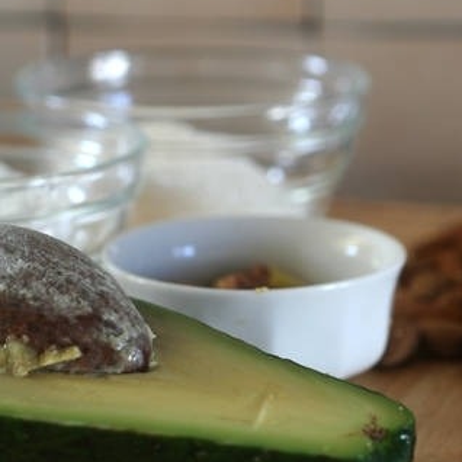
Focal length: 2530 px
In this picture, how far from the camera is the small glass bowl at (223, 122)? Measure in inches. In camera coordinates, the small glass bowl at (223, 122) has a depth of 39.3 inches.
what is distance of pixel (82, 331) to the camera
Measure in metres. Pixel (82, 331) has a depth from the camera of 0.713 metres.
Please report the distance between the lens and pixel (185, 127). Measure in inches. Pixel (185, 127) lies at roughly 38.4 inches from the camera.
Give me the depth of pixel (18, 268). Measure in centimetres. The camera sees pixel (18, 268) at a depth of 72.2 centimetres.
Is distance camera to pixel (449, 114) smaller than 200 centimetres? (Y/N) Y.
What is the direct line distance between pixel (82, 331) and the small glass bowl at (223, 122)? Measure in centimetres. The Euclidean distance from pixel (82, 331) to the small glass bowl at (223, 122) measures 29.5 centimetres.
